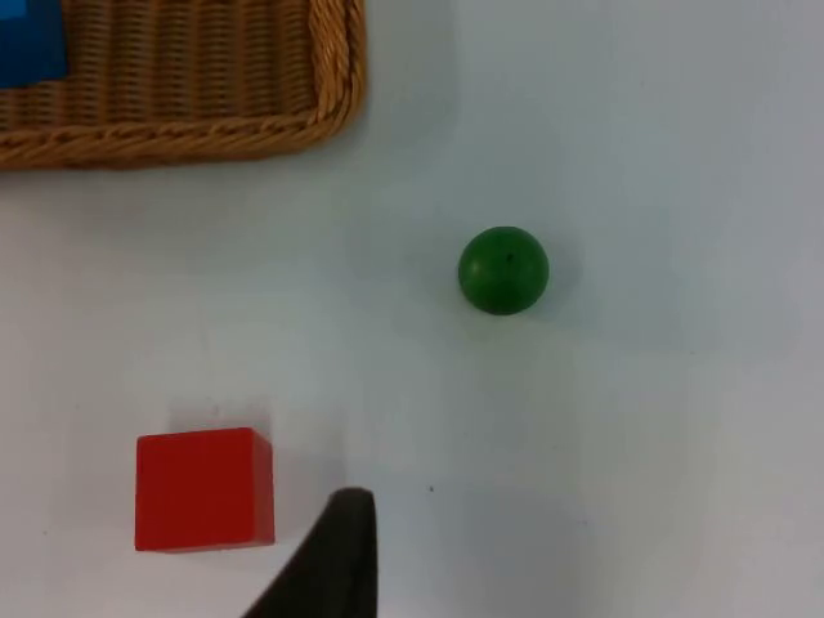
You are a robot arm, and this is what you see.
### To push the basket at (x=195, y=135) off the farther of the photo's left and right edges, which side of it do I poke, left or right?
left

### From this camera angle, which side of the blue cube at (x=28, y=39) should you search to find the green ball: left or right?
right

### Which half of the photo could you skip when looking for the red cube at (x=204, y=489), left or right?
right

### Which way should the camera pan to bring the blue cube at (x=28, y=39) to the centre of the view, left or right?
left

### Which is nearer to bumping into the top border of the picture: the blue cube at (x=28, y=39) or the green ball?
the blue cube

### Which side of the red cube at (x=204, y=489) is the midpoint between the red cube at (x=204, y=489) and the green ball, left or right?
right

